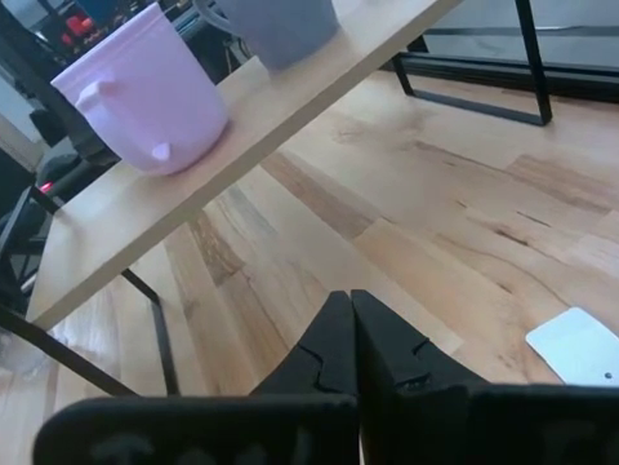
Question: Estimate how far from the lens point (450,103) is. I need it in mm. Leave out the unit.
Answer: 462

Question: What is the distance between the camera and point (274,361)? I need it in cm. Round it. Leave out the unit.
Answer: 33

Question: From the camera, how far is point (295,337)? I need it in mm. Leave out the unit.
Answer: 340

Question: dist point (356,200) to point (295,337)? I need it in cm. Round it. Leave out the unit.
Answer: 16

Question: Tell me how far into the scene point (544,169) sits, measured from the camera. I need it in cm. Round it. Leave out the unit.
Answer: 33

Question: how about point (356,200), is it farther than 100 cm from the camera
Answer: no

